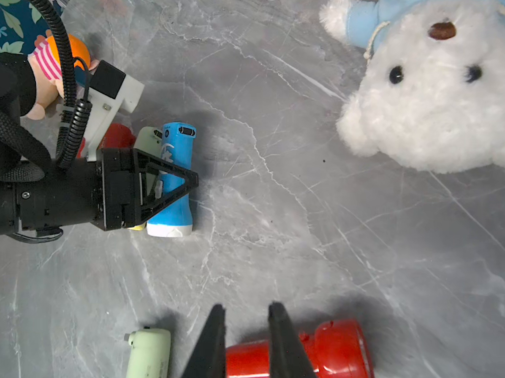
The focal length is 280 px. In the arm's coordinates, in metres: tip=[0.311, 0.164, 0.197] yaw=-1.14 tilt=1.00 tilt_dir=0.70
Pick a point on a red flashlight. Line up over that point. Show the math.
Red flashlight: at (337, 352)
Where the gripper would land: (240, 319)
Offset right in the image ≈ 0.012 m
Offset up in the image ≈ -0.020 m
Image right, in the arm's axes = (cos(yaw), sin(yaw)) = (cos(-1.14), sin(-1.14)) = (0.418, -0.909)
Image up, in the arm's axes = (-sin(yaw), cos(yaw)) = (0.909, 0.418)
Move = offset right × image right + offset up × image up = 0.012 × (0.418, -0.909) + (-0.020) × (0.909, 0.418) = (-0.013, -0.019) m
Goal = tip + move = (0.311, 0.164) + (-0.013, -0.019) = (0.298, 0.145) m
Length of the move = √((-0.013)² + (-0.019)²) = 0.023 m
Lined up before the move (within 0.02 m)? 0.023 ≥ 0.02, so no
